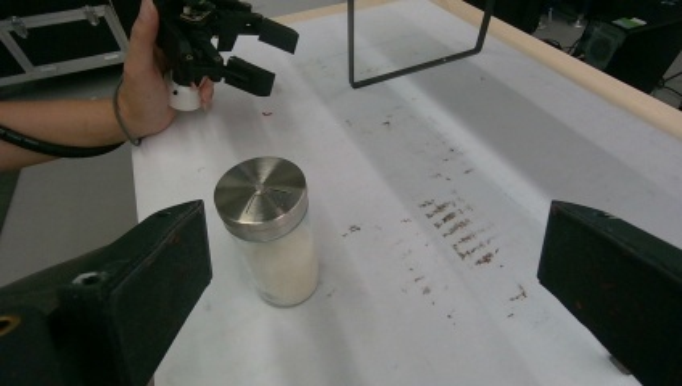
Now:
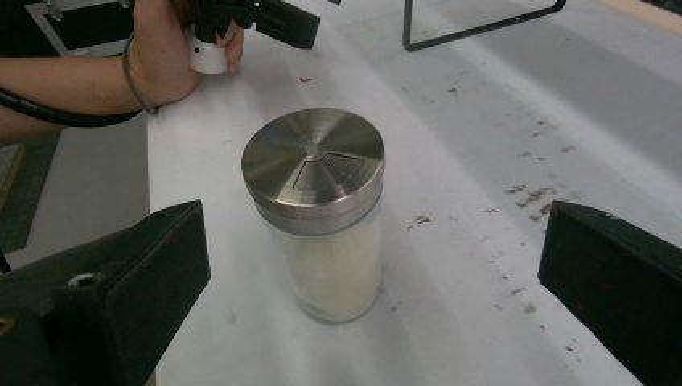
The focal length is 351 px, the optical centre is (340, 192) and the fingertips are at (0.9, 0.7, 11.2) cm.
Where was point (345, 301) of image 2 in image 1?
[290, 289]
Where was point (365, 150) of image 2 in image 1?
[294, 185]
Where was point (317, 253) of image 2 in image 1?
[267, 254]
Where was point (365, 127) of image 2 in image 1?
[294, 170]
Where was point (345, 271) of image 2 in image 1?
[287, 266]
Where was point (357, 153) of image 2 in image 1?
[289, 187]
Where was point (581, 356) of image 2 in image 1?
[457, 321]
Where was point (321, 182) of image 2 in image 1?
[266, 208]
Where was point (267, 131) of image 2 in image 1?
[231, 173]
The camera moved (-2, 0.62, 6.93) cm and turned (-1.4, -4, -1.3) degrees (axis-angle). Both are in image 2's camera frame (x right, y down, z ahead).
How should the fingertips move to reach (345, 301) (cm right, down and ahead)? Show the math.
Match in image 1: (290, 289)
Lens distortion: small
With the camera's turn undone = (290, 289) rotated by (1.4, 4, 1.3) degrees = (313, 278)
Disparity in x = 313 − 345 = -32 px
Pixels from centre = 313 − 340 = -27 px
Depth = (focal length × move right − pixels from centre × move ahead) / disparity = (351 × (-2) − (-27) × 6.93) / (-32) = (-702 − (-187.11)) / (-32) = -514.89 / (-32) = 16.1 cm
Right of the camera = (x − centre x) × depth / focal length = (345 − 340) × 16.1 / 351 = 0.2 cm
Down from the camera = (y − centre y) × depth / focal length = (301 − 192) × 16.1 / 351 = 5.0 cm
From the fingertips = (right, down, depth) − fingertips = (0.2, 5.0, 16.1) − (0.9, 0.7, 11.2) = (-0.7, 4.3, 4.9) cm
Between the fingers? no
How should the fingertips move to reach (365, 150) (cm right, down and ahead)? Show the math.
Match in image 1: (294, 185)
Lens distortion: small
With the camera's turn undone = (294, 185) rotated by (1.4, 4, 1.3) degrees = (319, 176)
Disparity in x = 319 − 365 = -46 px
Pixels from centre = 319 − 340 = -21 px
Depth = (focal length × move right − pixels from centre × move ahead) / disparity = (351 × (-2) − (-21) × 6.93) / (-46) = (-702 − (-145.53)) / (-46) = -556.47 / (-46) = 12.1 cm
Right of the camera = (x − centre x) × depth / focal length = (365 − 340) × 12.1 / 351 = 0.9 cm
Down from the camera = (y − centre y) × depth / focal length = (150 − 192) × 12.1 / 351 = -1.4 cm
From the fingertips = (right, down, depth) − fingertips = (0.9, -1.4, 12.1) − (0.9, 0.7, 11.2) = (0.0, -2.1, 0.9) cm
Between the fingers? maybe
